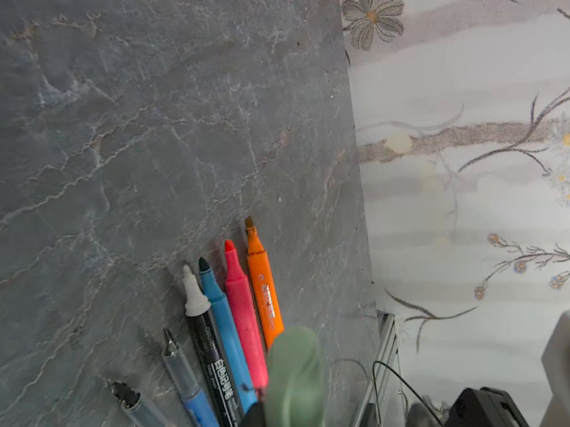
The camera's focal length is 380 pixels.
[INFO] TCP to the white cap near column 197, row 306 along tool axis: 10.7 centimeters
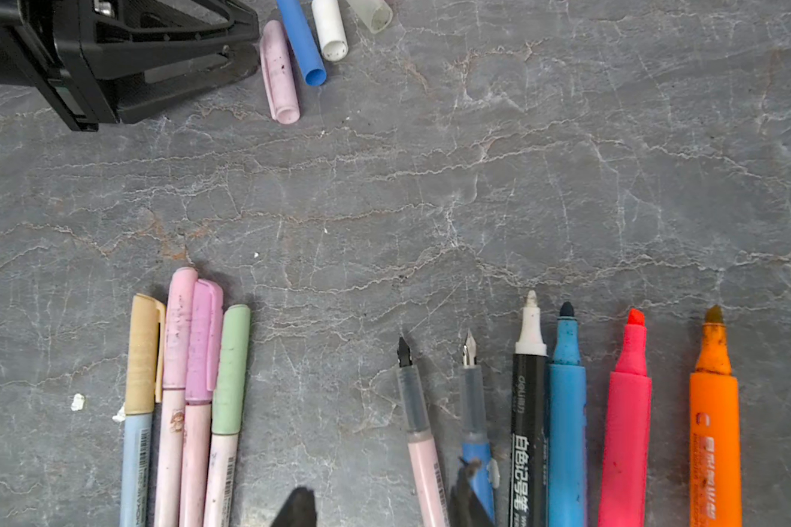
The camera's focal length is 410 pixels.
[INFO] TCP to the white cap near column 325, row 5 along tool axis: 20.4 centimeters
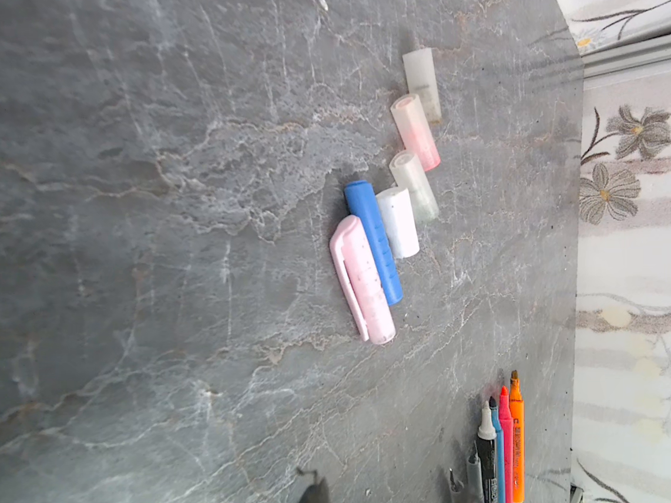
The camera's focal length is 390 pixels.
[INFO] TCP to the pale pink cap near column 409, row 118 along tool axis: 15.0 centimeters
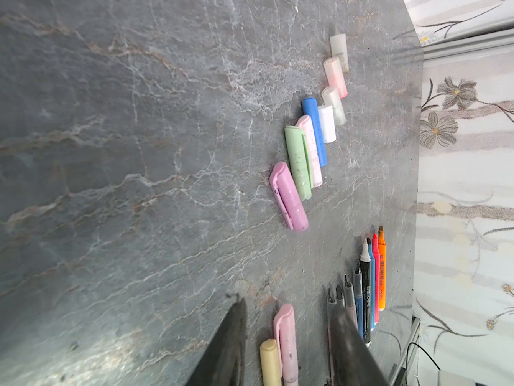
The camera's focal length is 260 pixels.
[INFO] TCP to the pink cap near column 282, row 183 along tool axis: 10.1 centimeters
